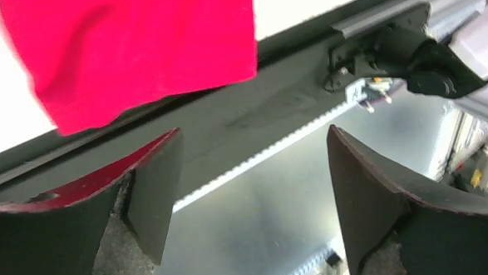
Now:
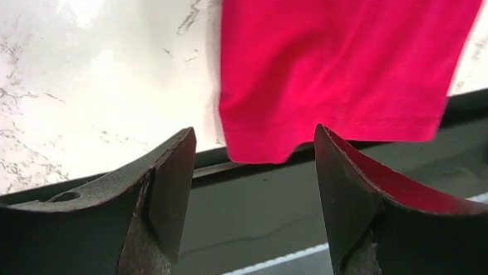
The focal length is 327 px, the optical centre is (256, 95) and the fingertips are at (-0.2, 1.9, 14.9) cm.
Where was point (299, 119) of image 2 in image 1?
[118, 85]
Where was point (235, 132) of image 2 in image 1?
[59, 110]
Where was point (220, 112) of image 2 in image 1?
[38, 95]
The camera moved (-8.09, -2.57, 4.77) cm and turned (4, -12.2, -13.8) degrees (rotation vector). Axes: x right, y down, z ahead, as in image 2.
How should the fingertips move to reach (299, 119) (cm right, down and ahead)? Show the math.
Match in image 1: (118, 85)
Lens distortion: small
Without the rotation = (118, 85) rotated by (-4, 12.2, 13.8) degrees = (197, 85)
Shift in x = 197 - 299 = -102 px
Pixels from centre = 197 - 256 = -59 px
Depth = (focal length * move right - pixels from centre * move ahead) / shift = (327 * (-8.09) - (-59) * 4.77) / (-102) = (-2645.43 - (-281.43)) / (-102) = -2364 / (-102) = 23.2 cm
Right of the camera = (x - centre x) * depth / focal length = (299 - 256) * 23.2 / 327 = 3.1 cm
Down from the camera = (y - centre y) * depth / focal length = (119 - 95) * 23.2 / 327 = 1.7 cm
From the fingertips = (right, down, depth) - fingertips = (3.1, 1.7, 23.2) - (-0.2, 1.9, 14.9) = (3.3, -0.2, 8.3) cm
Would the fingertips close on that exact spot? no
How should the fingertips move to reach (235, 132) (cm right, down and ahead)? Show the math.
Match in image 1: (59, 110)
Lens distortion: small
Without the rotation = (59, 110) rotated by (-4, 12.2, 13.8) degrees = (143, 95)
Shift in x = 143 - 235 = -92 px
Pixels from centre = 143 - 256 = -113 px
Depth = (focal length * move right - pixels from centre * move ahead) / shift = (327 * (-8.09) - (-113) * 4.77) / (-92) = (-2645.43 - (-539.01)) / (-92) = -2106.42 / (-92) = 22.9 cm
Right of the camera = (x - centre x) * depth / focal length = (235 - 256) * 22.9 / 327 = -1.5 cm
Down from the camera = (y - centre y) * depth / focal length = (132 - 95) * 22.9 / 327 = 2.6 cm
From the fingertips = (right, down, depth) - fingertips = (-1.5, 2.6, 22.9) - (-0.2, 1.9, 14.9) = (-1.3, 0.7, 8.0) cm
Would the fingertips close on that exact spot? no
